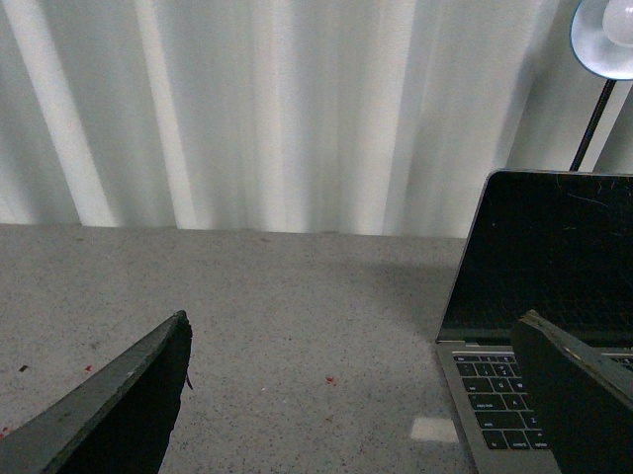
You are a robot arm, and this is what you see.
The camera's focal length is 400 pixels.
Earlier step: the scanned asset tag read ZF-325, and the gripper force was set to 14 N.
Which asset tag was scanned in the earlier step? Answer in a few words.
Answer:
ZF-325
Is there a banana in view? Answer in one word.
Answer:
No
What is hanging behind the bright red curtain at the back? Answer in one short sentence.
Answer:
The curtain is not bright red but pale whitish grey, and what is behind it can't be seen.
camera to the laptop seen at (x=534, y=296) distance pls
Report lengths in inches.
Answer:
15
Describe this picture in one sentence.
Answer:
An open laptop sits at the right of a speckled grey surface in front of a pale curtain, with dark gripper fingers at the lower edges and part of a lamp at the top right.
